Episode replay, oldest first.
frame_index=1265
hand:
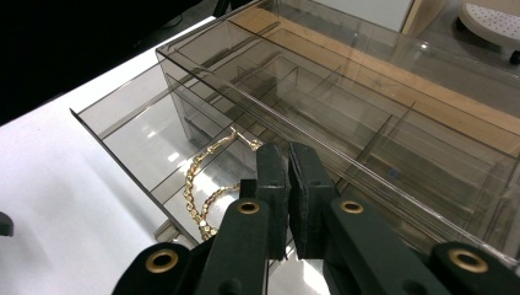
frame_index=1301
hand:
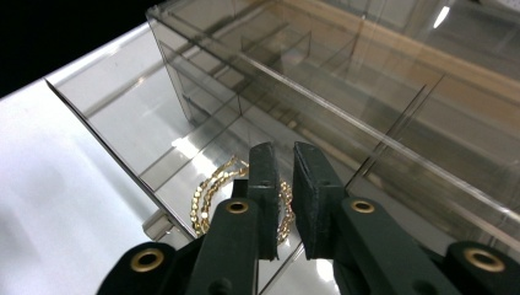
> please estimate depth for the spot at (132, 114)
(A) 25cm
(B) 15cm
A
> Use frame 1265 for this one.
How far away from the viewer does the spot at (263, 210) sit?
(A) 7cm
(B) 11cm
A
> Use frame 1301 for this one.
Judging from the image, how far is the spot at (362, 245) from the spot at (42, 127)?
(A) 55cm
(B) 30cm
B
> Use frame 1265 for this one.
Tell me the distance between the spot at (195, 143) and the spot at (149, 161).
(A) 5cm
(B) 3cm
A
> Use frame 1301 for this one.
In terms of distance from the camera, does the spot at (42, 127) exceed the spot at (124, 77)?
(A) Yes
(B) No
A
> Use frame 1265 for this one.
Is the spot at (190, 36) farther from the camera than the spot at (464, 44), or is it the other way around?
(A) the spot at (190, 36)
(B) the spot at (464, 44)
B
